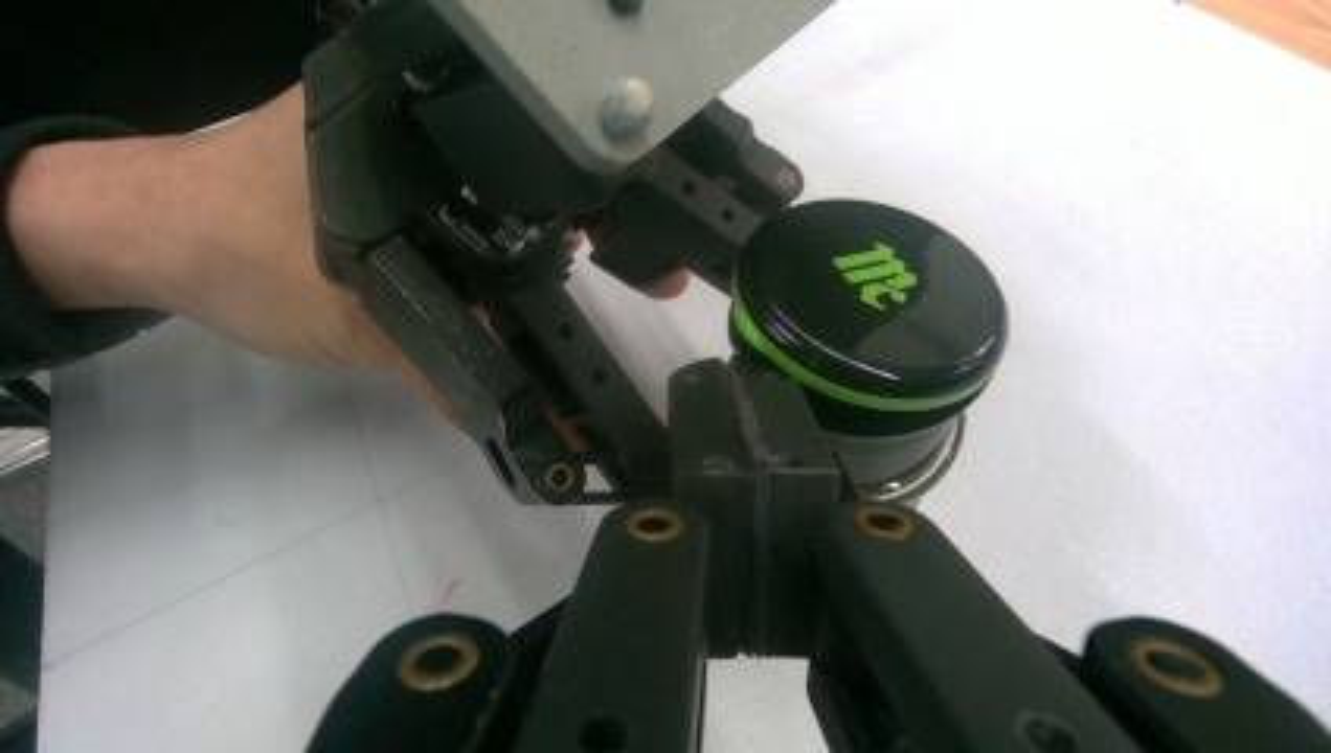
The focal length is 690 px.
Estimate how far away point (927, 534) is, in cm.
7.0
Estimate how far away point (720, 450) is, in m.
0.081
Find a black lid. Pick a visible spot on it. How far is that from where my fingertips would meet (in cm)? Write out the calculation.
Where the fingertips would meet: at (718, 415), depth ≈ 11.2 cm
Black lid: at (871, 309), depth ≈ 8.7 cm
Ahead = object depth − fingertip depth = 8.7 − 11.2 = -2.5 cm
Right of the fingertips ≈ 1.7 cm
Down from the fingertips ≈ -1.5 cm
Total distance = √(ahead² + right² + down²) = √((-2.5)² + 1.7² + (-1.5)²) = 3.4 cm
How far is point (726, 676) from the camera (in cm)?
17.6
